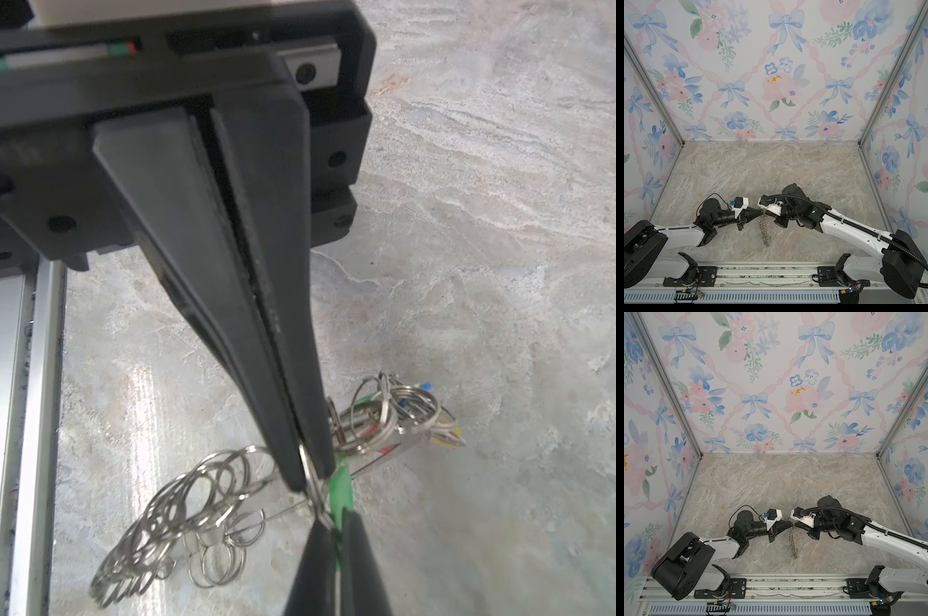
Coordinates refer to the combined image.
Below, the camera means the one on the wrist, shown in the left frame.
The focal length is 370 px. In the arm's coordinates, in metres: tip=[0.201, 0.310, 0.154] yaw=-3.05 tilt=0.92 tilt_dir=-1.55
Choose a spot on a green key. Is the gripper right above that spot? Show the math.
Green key: pixel (341, 488)
Spot straight below the gripper: (310, 521)
Offset right in the picture ≈ 0.002 m
Offset up in the picture ≈ 0.009 m
Picture right, in the arm's axes = (cos(yaw), sin(yaw)) = (cos(-3.05), sin(-3.05)) = (-0.996, -0.091)
Picture up, in the arm's axes = (-sin(yaw), cos(yaw)) = (0.091, -0.996)
Move = offset right × picture right + offset up × picture up = 0.002 × (-0.996, -0.091) + 0.009 × (0.091, -0.996) = (-0.001, -0.009) m
New position = tip + move = (0.201, 0.310) + (-0.001, -0.009) = (0.200, 0.301) m
Distance to move = √((-0.001)² + (-0.009)²) = 0.009 m
Lined up (within 0.02 m)? 0.009 < 0.02, so yes
